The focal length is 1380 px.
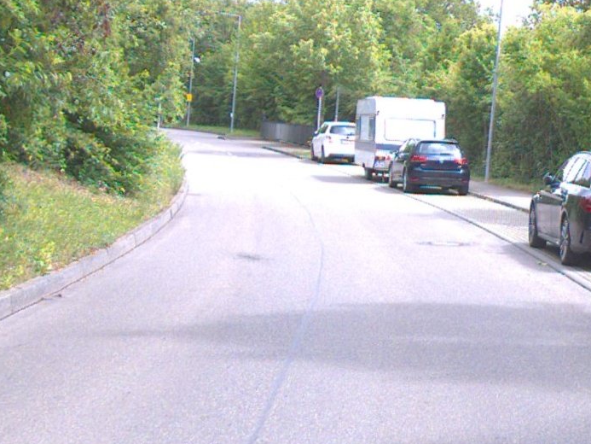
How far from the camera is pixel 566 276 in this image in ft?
54.8

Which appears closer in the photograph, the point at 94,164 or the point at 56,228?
the point at 56,228

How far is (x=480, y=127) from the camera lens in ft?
166

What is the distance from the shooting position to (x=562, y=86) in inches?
1436

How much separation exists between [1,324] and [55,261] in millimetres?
2542

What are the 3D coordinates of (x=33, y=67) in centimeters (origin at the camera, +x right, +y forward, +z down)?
(-244, 1350, -140)

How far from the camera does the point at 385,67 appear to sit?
240 feet

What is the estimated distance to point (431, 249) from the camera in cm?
2039

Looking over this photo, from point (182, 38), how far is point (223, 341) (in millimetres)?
17574

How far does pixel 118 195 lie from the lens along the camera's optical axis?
24.3m

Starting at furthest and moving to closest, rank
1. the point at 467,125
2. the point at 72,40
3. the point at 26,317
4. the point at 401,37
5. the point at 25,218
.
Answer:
the point at 401,37 → the point at 467,125 → the point at 25,218 → the point at 72,40 → the point at 26,317

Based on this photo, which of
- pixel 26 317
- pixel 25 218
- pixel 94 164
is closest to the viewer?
pixel 26 317

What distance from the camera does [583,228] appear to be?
1722cm

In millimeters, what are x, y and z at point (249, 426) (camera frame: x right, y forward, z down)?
(-248, 7932, 1090)

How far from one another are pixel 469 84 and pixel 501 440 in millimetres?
41860

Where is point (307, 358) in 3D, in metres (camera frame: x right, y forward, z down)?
(0.10, 10.43, 0.97)

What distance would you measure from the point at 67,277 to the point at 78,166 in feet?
35.0

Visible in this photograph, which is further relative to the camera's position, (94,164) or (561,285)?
(94,164)

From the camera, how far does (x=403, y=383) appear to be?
30.4 feet

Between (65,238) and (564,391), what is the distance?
8.89m

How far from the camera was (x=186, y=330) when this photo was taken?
11.9 m

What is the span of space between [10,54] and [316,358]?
603 centimetres

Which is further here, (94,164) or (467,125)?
(467,125)
